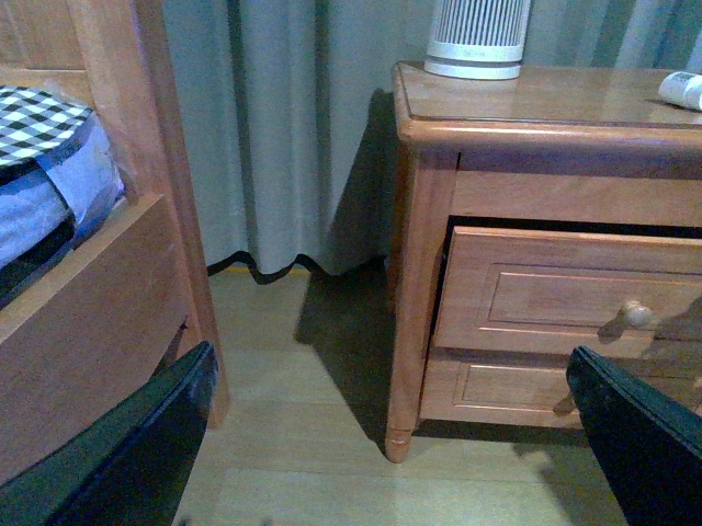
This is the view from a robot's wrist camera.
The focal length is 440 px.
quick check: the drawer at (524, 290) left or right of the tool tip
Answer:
Right
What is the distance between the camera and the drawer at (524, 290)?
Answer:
0.449 m
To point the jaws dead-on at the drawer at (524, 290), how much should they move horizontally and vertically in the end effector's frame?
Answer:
0.171 m right / 0.174 m down
